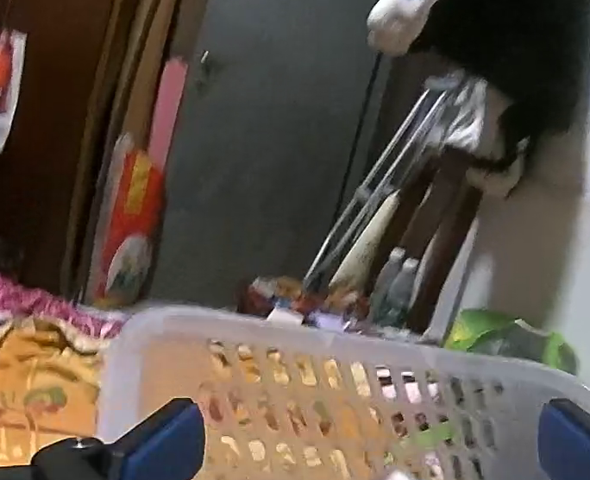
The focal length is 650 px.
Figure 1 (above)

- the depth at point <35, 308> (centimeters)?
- 111.2cm
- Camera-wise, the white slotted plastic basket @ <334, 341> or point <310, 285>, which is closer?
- the white slotted plastic basket @ <334, 341>
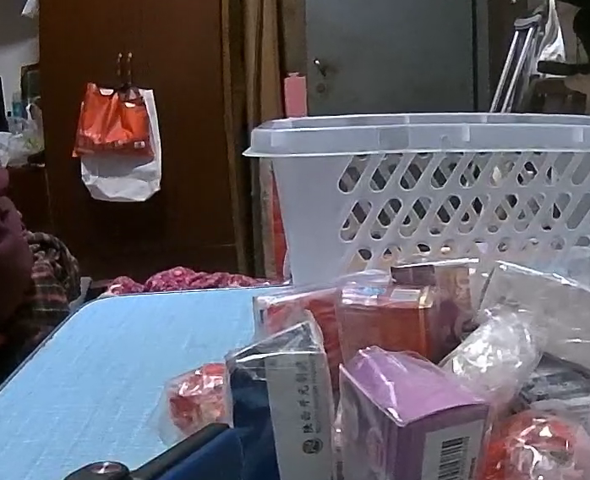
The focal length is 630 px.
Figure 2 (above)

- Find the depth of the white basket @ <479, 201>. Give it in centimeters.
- 33.5cm
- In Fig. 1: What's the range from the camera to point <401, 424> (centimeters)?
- 36.0cm
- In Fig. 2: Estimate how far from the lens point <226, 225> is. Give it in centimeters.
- 252.4cm
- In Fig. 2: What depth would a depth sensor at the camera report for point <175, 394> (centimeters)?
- 26.2cm
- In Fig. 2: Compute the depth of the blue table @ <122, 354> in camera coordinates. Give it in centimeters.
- 38.1cm
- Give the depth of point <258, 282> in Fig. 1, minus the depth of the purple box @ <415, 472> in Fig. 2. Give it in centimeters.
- 158.1cm
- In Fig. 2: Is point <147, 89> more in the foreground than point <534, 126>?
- no
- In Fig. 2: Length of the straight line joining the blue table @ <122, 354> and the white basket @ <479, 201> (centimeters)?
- 23.3cm
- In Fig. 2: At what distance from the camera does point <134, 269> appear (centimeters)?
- 255.1cm
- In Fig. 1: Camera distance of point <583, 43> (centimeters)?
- 122.9cm
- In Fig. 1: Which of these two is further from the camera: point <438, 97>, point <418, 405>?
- point <438, 97>
